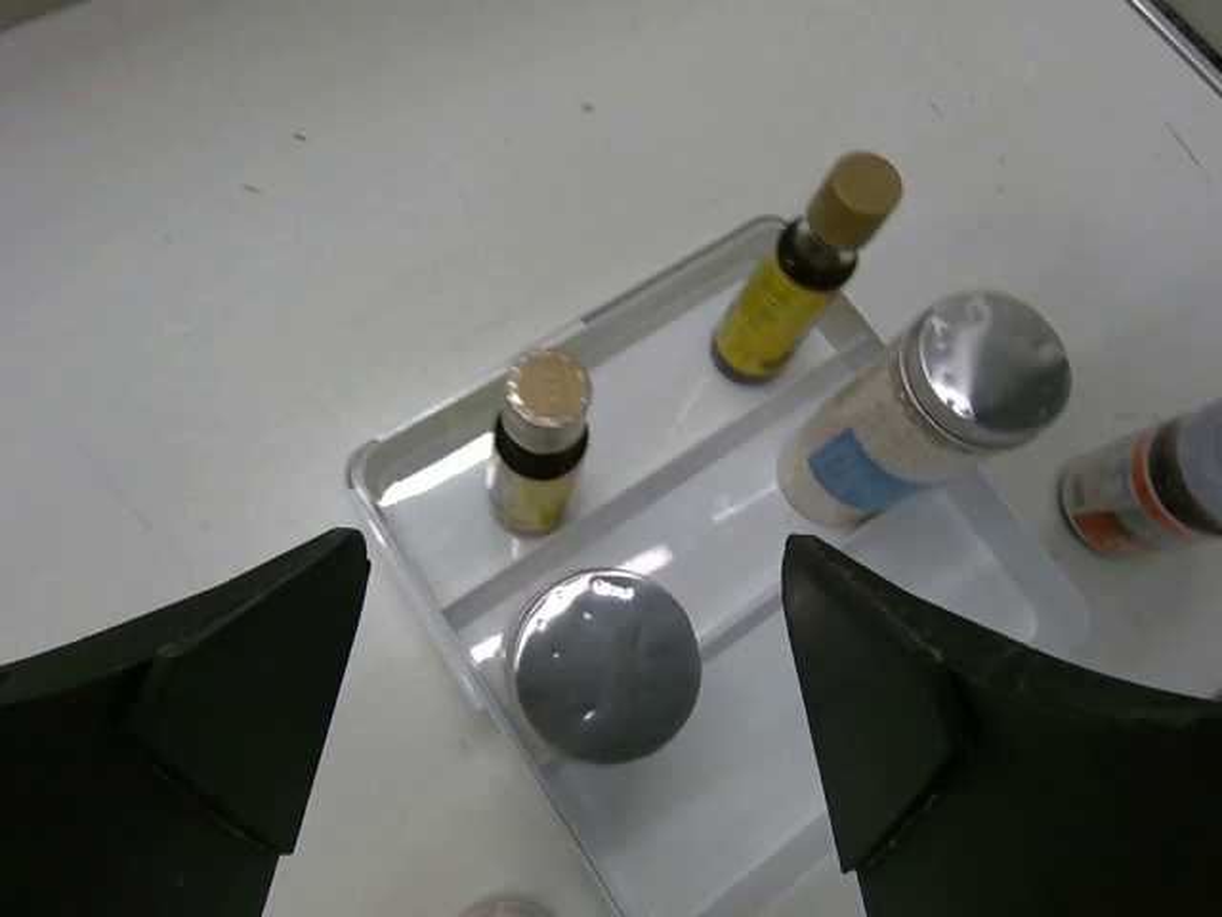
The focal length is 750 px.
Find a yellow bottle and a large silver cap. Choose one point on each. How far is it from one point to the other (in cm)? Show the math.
Yellow bottle: at (795, 281), depth ≈ 32.0 cm
Large silver cap: at (982, 358), depth ≈ 26.2 cm
Offset in the image plane ≈ 6.5 cm
Depth offset = 32.0 − 26.2 = 5.8 cm
Total distance = √(offset in the image plane² + depth offset²) = √(6.5² + 5.8²) = 8.7 cm
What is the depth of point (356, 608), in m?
0.148
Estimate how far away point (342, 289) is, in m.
0.415
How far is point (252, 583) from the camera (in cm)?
11.2
